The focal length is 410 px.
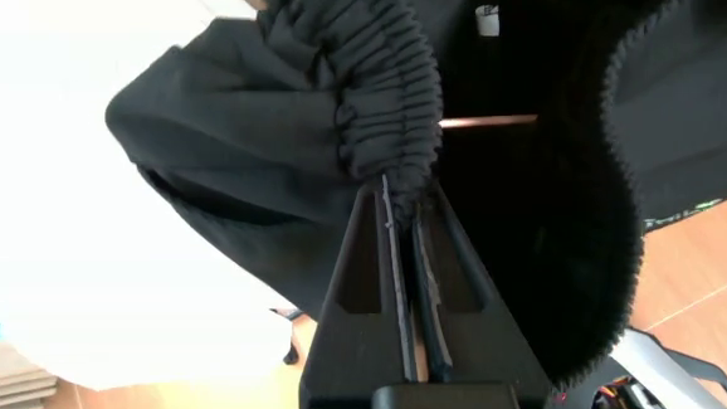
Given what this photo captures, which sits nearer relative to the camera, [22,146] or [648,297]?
[22,146]

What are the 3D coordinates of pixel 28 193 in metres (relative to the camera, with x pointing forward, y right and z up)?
(0.294, -0.242, 0.008)

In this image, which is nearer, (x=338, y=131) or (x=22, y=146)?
(x=338, y=131)

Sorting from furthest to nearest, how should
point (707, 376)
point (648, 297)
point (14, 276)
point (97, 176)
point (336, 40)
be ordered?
point (648, 297), point (707, 376), point (97, 176), point (14, 276), point (336, 40)

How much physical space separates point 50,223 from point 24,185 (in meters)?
0.033

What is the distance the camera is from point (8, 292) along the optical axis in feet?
0.910

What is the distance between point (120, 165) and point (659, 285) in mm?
1264

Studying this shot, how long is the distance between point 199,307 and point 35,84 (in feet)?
0.853

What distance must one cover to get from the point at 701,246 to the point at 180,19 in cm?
130.8

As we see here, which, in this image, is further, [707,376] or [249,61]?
[707,376]

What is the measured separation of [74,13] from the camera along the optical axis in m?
0.341

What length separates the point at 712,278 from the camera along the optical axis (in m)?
1.055

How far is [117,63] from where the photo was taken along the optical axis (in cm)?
37.7

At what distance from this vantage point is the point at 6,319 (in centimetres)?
27.6

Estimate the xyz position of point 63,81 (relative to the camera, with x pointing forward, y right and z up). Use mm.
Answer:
(329, -241, 99)

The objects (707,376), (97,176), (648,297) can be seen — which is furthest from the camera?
(648,297)

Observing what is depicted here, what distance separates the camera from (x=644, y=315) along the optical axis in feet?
3.522

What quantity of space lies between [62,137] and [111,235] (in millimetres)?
91

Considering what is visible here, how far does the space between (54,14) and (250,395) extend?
128.2 centimetres

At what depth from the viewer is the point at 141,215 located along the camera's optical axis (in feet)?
1.306

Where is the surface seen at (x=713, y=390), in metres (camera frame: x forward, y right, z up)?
(0.848, 0.738, -0.393)

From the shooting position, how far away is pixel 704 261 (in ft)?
3.506

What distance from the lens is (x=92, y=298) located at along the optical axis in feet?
1.105
